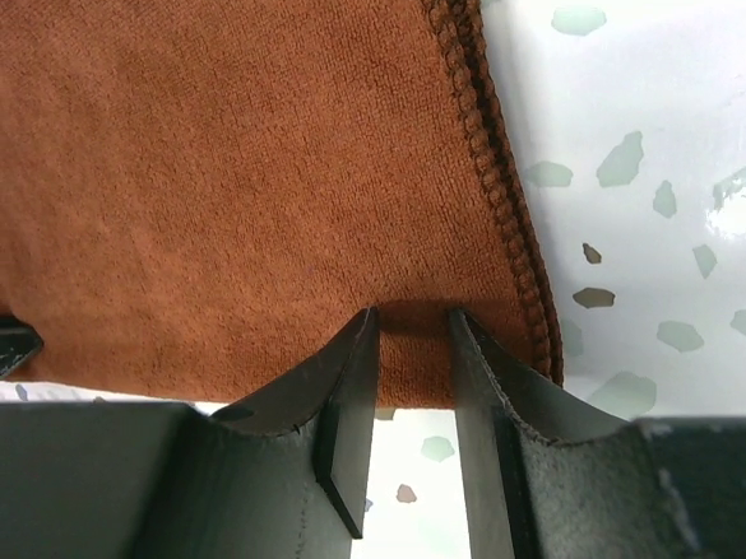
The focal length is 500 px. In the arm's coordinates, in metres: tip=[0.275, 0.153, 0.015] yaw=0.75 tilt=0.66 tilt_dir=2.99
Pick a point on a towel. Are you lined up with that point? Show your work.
Towel: pixel (256, 148)
Where the gripper would land if lowered vertically: (413, 321)
Gap right in the picture ~ -0.052 m
Gap up in the picture ~ 0.047 m
Picture right, in the arm's axes = (cos(yaw), sin(yaw)) = (cos(0.75), sin(0.75)) = (0.732, 0.682)
Picture up, in the arm's axes = (-sin(yaw), cos(yaw)) = (-0.682, 0.732)
Move = gap right * picture right + gap up * picture up = -0.052 * (0.732, 0.682) + 0.047 * (-0.682, 0.732) = (-0.070, -0.001) m
New position = tip + move = (0.275, 0.153) + (-0.070, -0.001) = (0.205, 0.152) m
Length of the move = sqrt((-0.070)**2 + (-0.001)**2) = 0.070 m
Lined up (within 0.02 m)? 0.070 >= 0.02, so no
